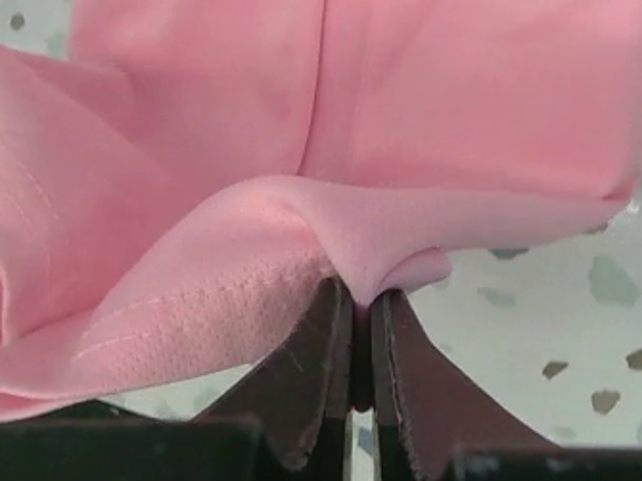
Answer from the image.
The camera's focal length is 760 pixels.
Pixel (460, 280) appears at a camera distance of 10.9 inches.
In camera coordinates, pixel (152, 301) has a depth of 6.3 inches.
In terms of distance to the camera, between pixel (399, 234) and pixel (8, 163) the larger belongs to pixel (8, 163).
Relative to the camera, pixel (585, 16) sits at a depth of 8.7 inches.
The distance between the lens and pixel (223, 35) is 11.1 inches.
